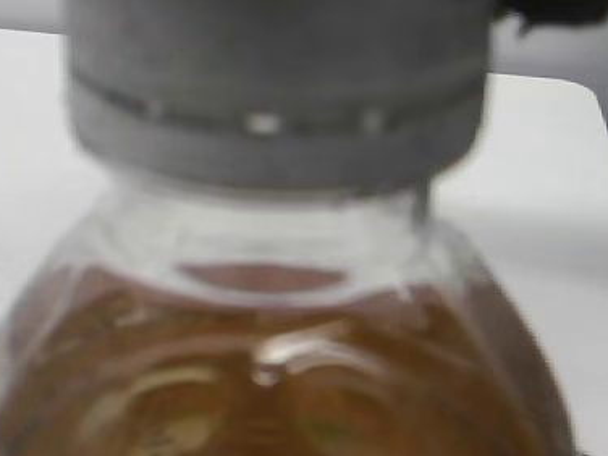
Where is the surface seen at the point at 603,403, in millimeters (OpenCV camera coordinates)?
(110, 64, 309)

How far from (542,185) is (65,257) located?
0.262 meters

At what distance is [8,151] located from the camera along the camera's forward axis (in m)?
0.452

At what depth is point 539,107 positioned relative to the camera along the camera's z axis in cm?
54.6

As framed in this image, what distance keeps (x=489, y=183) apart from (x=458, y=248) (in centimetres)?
7.3

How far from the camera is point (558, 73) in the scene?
1.942ft

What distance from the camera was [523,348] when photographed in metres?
0.332

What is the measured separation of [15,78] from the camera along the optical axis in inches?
21.34

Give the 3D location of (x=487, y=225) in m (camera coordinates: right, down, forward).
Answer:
(0.093, -0.001, 0.417)

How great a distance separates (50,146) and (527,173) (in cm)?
27.7

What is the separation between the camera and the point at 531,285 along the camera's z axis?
1.229 feet

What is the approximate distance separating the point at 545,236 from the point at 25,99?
334 mm

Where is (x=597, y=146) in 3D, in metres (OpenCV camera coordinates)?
(0.176, -0.050, 0.500)

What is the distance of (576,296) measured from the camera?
0.368 m

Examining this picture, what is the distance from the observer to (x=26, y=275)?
0.352m

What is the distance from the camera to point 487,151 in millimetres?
488
